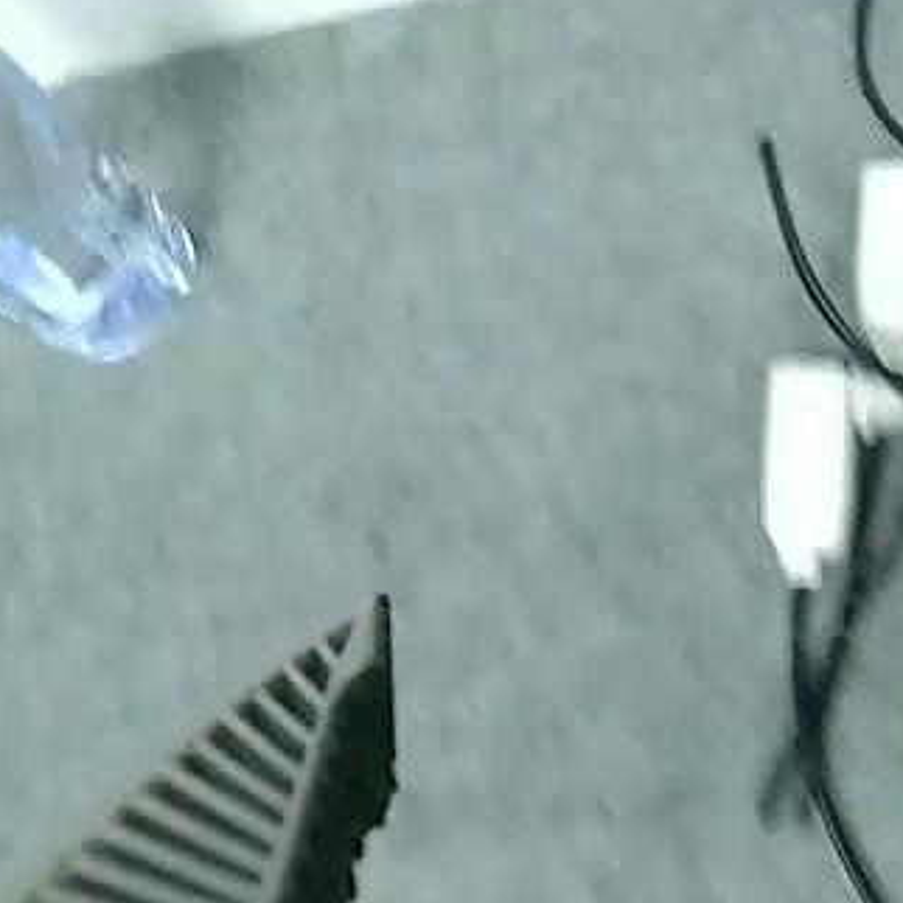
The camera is 13.8in above the table.
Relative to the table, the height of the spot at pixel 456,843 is 0.0in.
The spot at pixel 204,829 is 10.2in above the table.
